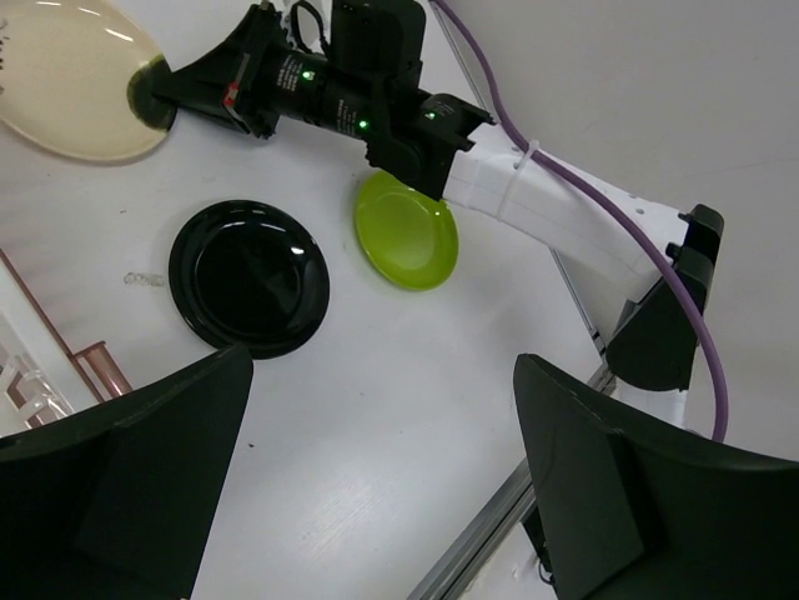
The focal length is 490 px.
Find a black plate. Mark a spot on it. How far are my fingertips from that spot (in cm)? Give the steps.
Where the fingertips would meet: at (379, 359), depth ≈ 14.9 cm
Black plate: at (247, 269), depth ≈ 45.1 cm
Forward = object depth - fingertip depth = 45.1 - 14.9 = 30.2 cm
Right of the fingertips ≈ -13.4 cm
Down from the fingertips ≈ -4.9 cm
Distance = sqrt(forward^2 + right^2 + down^2) = sqrt(30.2^2 + (-13.4)^2 + (-4.9)^2) = 33.4 cm
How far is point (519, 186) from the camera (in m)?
0.366
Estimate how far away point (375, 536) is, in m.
0.477
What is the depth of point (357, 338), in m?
0.517
